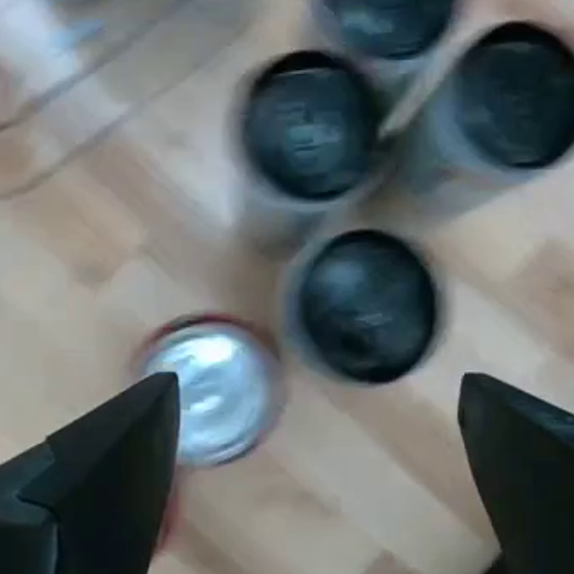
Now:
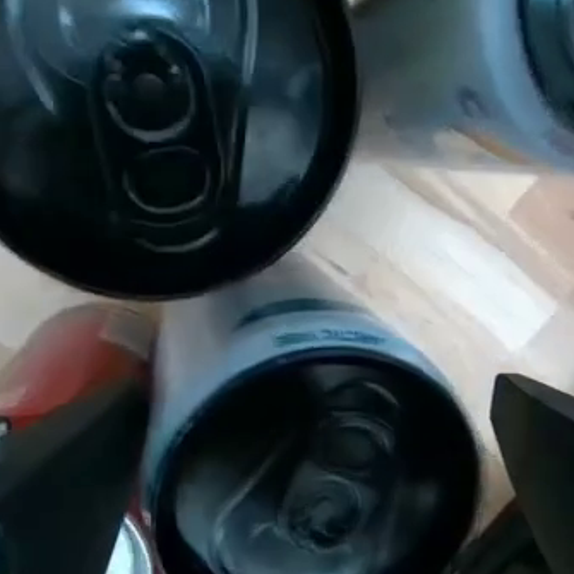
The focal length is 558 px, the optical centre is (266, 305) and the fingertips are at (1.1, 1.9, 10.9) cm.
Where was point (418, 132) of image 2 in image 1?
[429, 193]
